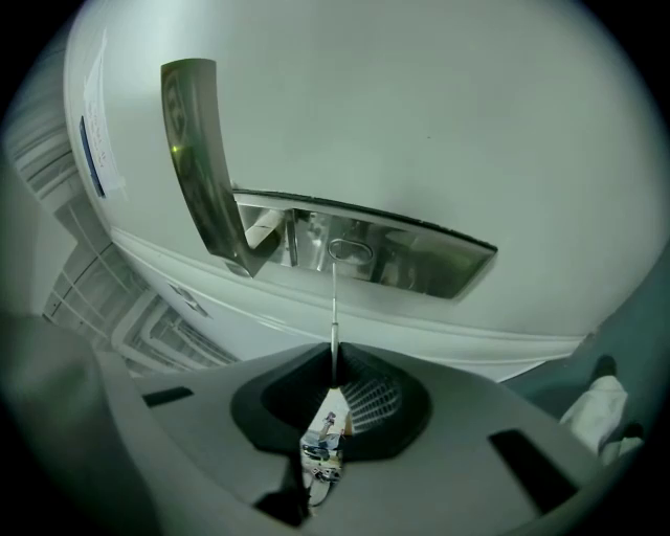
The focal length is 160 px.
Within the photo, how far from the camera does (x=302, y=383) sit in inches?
2.75

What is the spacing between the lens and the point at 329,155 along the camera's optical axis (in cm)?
9.3

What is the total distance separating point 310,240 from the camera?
13.1cm

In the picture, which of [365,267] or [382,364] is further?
[365,267]

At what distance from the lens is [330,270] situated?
0.149 metres

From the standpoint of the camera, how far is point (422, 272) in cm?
13.1

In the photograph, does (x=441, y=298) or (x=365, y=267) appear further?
(x=441, y=298)

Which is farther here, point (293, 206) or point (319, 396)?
point (293, 206)

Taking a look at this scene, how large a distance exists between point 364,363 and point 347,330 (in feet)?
0.544

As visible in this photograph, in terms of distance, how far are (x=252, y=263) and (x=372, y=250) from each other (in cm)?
9.2

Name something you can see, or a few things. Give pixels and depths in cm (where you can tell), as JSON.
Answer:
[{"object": "steel lock plate", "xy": [419, 262], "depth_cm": 12.4}, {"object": "oval keyhole", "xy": [349, 249], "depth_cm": 13.0}, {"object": "key", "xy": [334, 315]}, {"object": "printed tag", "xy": [99, 131]}]

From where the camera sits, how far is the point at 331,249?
133 mm

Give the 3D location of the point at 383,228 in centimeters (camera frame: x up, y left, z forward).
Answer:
(2.8, -3.4, 11.1)

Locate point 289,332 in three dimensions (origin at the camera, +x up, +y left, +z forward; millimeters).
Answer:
(-118, 84, 264)

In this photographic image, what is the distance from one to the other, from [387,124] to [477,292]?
18.6 cm

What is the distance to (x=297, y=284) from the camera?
0.202 m

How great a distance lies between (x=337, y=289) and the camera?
0.190 metres

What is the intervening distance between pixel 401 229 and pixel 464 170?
2.37 inches
